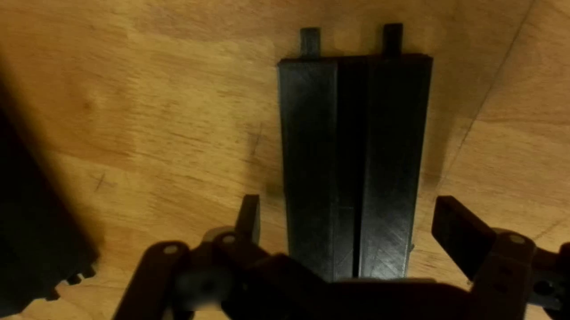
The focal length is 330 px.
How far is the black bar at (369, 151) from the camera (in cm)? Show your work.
True size ≈ 6.4 cm
Edge pixels: (282, 155), (422, 150)
Size in pixels = √((422 − 282)² + (155 − 150)²) = 140 px
Distance from the camera = focal length × true size ÷ size in pixels = 330 × 6.4 ÷ 140 = 15.1 cm
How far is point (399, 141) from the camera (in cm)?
14.6
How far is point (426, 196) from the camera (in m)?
0.173
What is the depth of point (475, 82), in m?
0.147
